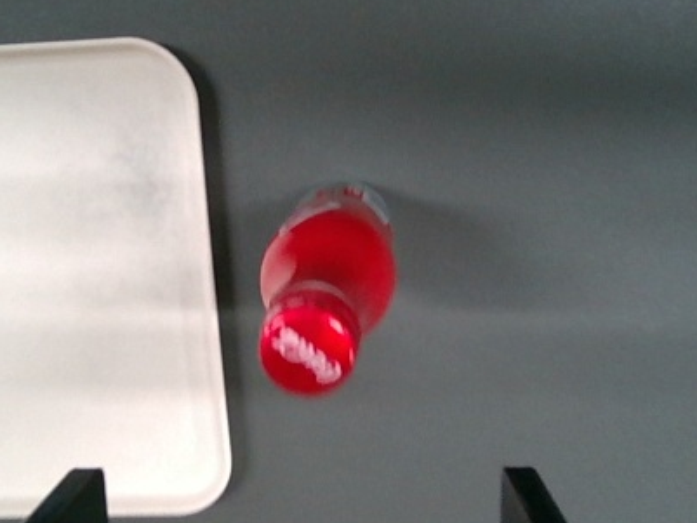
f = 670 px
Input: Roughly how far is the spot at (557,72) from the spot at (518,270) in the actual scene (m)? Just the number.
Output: 0.104
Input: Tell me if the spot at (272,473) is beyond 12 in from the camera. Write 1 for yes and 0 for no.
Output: 1
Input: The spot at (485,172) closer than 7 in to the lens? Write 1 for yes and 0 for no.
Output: 0
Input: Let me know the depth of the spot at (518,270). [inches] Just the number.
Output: 14.2
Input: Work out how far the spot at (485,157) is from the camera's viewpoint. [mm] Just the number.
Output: 347
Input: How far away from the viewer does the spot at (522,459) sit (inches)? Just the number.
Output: 15.2
